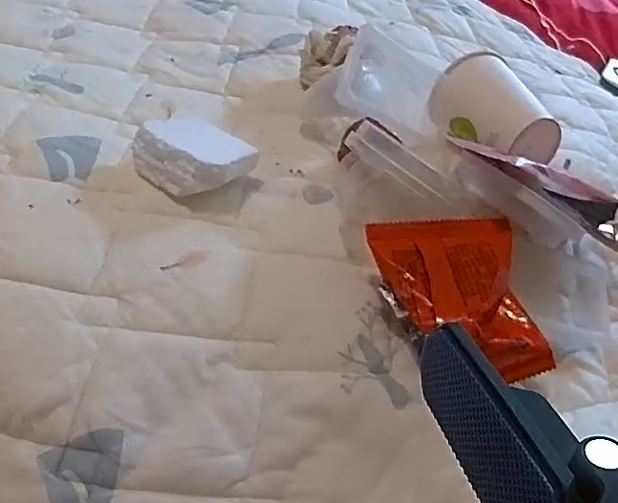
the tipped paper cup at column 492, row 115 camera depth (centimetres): 39
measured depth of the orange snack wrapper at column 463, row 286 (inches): 12
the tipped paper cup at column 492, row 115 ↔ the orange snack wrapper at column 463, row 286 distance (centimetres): 15
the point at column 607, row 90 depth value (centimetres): 64
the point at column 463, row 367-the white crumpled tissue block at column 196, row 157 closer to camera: point at column 463, row 367
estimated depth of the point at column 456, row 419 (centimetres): 11
